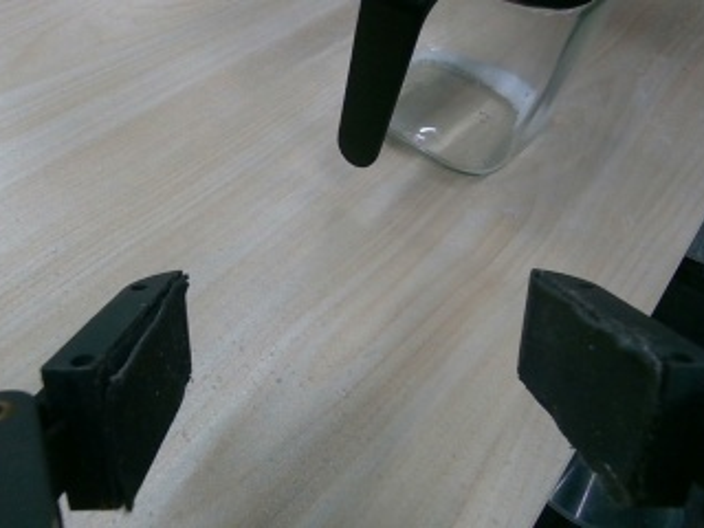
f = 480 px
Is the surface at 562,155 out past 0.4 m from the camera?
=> no
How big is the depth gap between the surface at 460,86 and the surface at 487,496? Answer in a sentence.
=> From the camera, the surface at 460,86 is more distant than the surface at 487,496 by 0.094 m.
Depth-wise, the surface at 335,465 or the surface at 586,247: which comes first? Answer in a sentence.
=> From the camera's viewpoint, the closer of the surface at 335,465 and the surface at 586,247 is the surface at 335,465.
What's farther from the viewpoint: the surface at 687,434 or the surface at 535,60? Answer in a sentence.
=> Given the surface at 687,434 and the surface at 535,60, the farther one from the lens is the surface at 535,60.
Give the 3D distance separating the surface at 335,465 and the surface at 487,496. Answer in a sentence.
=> From the surface at 335,465 to the surface at 487,496 it is 0.040 m.
